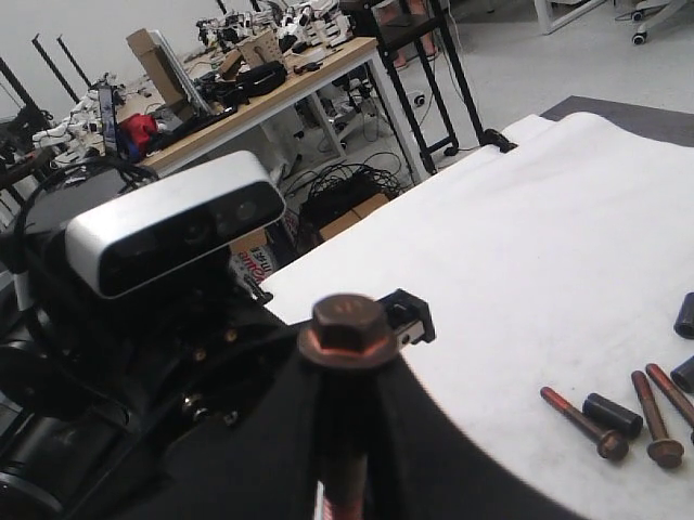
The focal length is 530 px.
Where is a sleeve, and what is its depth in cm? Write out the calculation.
Location: (613, 414)
Edge pixels: (606, 427), (618, 404)
Size in pixels = √((618 - 606)² + (427 - 404)²) = 26 px
Real size ≈ 1.8 cm
Distance from the camera = focal length · real size / size in pixels = 530 · 1.8 / 26 = 36.7 cm
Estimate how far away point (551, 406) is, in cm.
39.8
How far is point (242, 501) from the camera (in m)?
0.062
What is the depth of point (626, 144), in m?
0.634
